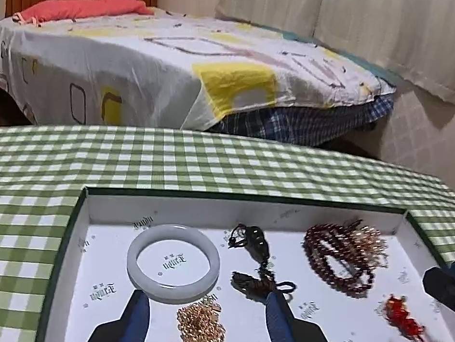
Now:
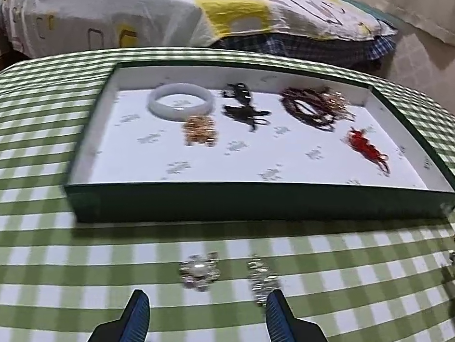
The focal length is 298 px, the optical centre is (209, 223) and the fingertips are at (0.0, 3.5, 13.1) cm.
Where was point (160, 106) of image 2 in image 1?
[143, 278]
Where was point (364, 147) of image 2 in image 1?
[403, 321]
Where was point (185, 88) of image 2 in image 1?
[180, 232]
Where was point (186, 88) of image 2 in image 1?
[182, 233]
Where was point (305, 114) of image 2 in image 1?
[338, 278]
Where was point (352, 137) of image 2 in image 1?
[389, 307]
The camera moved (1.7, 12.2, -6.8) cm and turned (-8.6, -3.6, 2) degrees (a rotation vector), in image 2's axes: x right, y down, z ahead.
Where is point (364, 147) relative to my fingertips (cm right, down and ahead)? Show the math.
Match in image 1: (403, 321)
Lens distortion: too large to triangulate
Estimated depth ≈ 26.5 cm
Right of the camera ≈ 15.8 cm
Down from the camera ≈ -7.7 cm
From the fingertips = (right, down, depth) - fingertips = (15.8, -7.7, 26.5) - (0.0, 3.5, 13.1) = (15.8, -11.2, 13.4) cm
Between the fingers? no
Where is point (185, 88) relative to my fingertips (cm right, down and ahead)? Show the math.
Match in image 1: (180, 232)
Lens distortion: too large to triangulate
Estimated depth ≈ 30.6 cm
Right of the camera ≈ -2.6 cm
Down from the camera ≈ -15.1 cm
From the fingertips = (right, down, depth) - fingertips = (-2.6, -15.1, 30.6) - (0.0, 3.5, 13.1) = (-2.6, -18.6, 17.5) cm
Between the fingers? no
